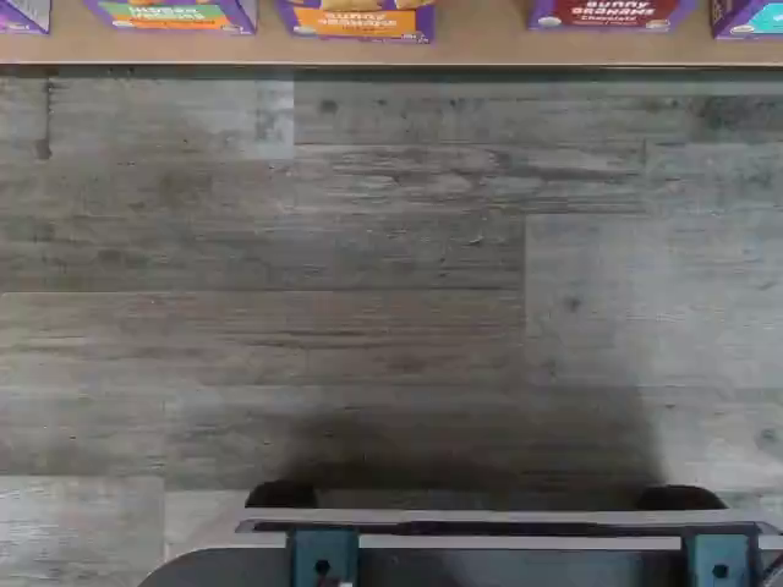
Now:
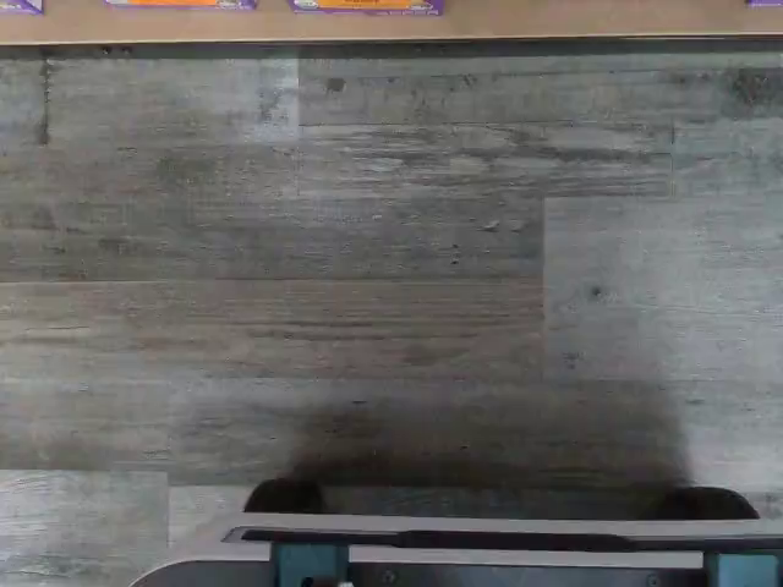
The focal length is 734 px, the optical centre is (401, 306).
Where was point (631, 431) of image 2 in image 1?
[608, 434]
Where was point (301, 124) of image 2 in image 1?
[296, 143]
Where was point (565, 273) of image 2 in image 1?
[546, 285]
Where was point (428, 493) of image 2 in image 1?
[417, 495]
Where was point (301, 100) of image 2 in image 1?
[296, 121]
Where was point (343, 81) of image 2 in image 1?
[336, 103]
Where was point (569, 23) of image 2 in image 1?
[550, 53]
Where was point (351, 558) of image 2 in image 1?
[361, 544]
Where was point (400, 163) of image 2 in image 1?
[390, 180]
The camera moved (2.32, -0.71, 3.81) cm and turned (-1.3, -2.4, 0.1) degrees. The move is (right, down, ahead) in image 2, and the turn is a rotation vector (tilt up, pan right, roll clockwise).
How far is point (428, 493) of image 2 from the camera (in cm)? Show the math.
Same point in image 1: (417, 495)
Lens distortion: small
With the camera's turn undone = (417, 495) rotated by (1.3, 2.4, -0.1) degrees = (448, 478)
Parallax in x = 448 - 428 = 20 px
Pixels from centre = 448 - 401 = 47 px
Depth = (focal length × move right - pixels from centre × move ahead) / parallax = (734 × 2.32 - 47 × 3.81) / 20 = (1702.88 - 179.07) / 20 = 1523.81 / 20 = 76.2 cm
